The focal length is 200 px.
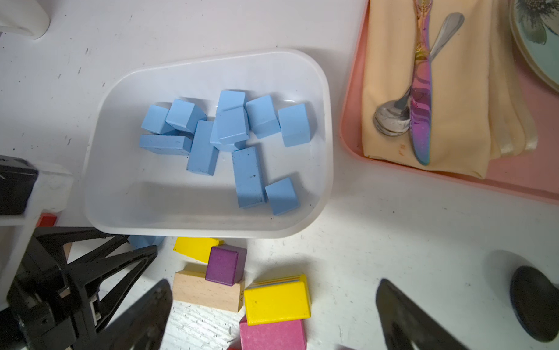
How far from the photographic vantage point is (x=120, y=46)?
323 mm

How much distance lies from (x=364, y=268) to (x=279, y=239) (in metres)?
0.088

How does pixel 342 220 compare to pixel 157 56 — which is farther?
pixel 157 56

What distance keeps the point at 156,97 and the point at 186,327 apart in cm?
25.4

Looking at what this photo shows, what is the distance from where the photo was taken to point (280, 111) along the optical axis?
0.219 meters

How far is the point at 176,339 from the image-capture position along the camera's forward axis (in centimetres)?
21.8

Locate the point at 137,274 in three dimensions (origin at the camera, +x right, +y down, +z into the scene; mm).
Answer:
(-150, 97, 212)

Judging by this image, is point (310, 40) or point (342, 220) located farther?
point (310, 40)

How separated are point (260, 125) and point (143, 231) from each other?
5.72 inches

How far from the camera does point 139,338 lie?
0.074m

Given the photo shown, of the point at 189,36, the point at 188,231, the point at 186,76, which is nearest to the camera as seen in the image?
the point at 188,231

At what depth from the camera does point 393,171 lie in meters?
0.219

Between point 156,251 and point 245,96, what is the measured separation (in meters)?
0.197

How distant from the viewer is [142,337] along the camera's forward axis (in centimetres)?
7.6

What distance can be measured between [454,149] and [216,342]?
0.963 feet

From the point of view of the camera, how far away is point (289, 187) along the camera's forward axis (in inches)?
8.51

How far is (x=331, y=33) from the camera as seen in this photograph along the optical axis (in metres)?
0.266

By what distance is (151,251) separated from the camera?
0.729ft

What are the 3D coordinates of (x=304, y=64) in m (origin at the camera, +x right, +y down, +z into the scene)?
(0.023, -0.098, 0.195)

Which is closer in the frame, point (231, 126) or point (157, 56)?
point (231, 126)

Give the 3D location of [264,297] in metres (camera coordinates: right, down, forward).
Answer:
(-0.014, 0.104, 0.187)

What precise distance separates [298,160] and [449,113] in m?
0.156

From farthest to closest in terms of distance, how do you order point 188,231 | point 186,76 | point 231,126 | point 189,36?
1. point 189,36
2. point 186,76
3. point 231,126
4. point 188,231
